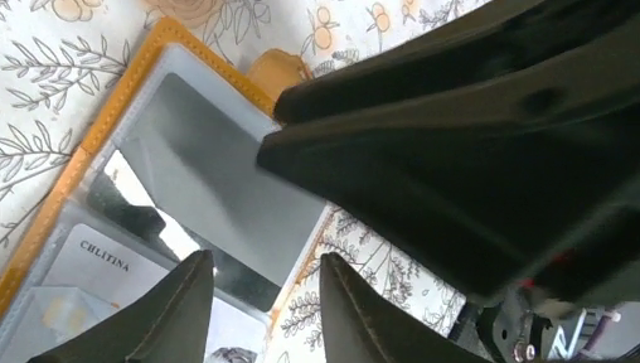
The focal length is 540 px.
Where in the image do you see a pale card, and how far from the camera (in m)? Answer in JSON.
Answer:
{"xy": [97, 264], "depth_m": 0.164}

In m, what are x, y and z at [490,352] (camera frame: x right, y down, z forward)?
(0.102, 0.103, 0.333)

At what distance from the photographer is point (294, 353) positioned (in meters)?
0.231

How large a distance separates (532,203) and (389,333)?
0.067 m

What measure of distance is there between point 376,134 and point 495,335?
0.752 ft

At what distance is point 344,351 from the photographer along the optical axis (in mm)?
100

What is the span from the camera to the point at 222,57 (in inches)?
8.52

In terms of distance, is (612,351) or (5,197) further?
(612,351)

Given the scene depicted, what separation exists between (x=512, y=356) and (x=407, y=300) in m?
0.097

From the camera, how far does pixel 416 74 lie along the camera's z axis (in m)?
0.160

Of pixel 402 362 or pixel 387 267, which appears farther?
pixel 387 267

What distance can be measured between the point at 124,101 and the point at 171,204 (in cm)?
3.9

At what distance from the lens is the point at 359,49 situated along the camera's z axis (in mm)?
274

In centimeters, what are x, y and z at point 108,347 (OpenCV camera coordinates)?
(-3.2, 2.5, 7.9)

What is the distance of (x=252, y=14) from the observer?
229mm

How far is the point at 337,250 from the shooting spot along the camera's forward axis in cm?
25.4

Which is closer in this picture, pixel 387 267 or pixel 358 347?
pixel 358 347

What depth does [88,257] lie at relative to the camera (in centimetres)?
16.2
